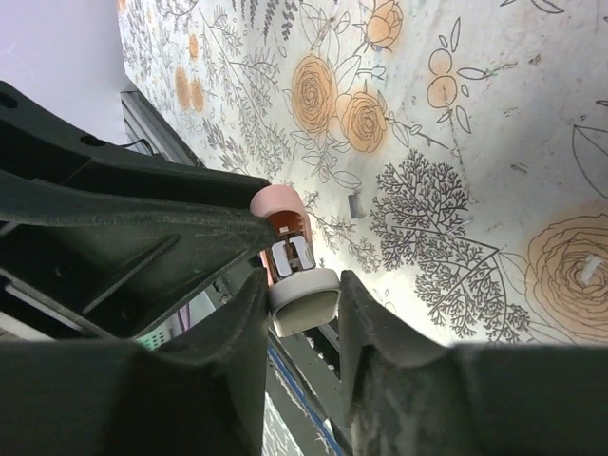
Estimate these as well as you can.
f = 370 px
Q: Work out how far the spot at pixel (300, 66) is from the camera's viewpoint. Answer in a sentence.
A: The spot at pixel (300, 66) has a depth from the camera of 197 mm.
Q: distance camera the spot at pixel (359, 123)
Answer in a sentence.
A: The z-distance from the camera to the spot at pixel (359, 123) is 171 mm.
Q: Is the camera more than 53 mm away from the spot at pixel (465, 58)? Yes or no?
A: yes
Q: Depth reading at the spot at pixel (230, 339)? Answer in a sentence.
A: The spot at pixel (230, 339) appears at a camera distance of 78 mm.
